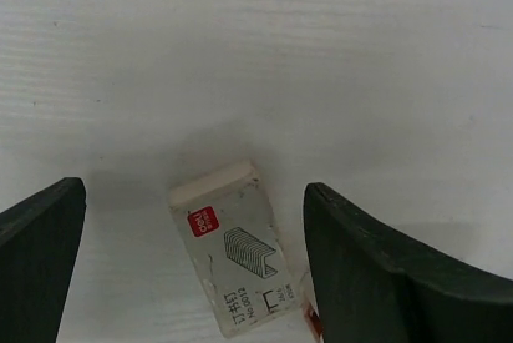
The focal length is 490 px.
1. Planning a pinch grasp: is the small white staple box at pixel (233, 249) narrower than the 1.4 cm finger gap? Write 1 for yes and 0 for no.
0
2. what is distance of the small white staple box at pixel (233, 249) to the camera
Depth: 6.2 in.
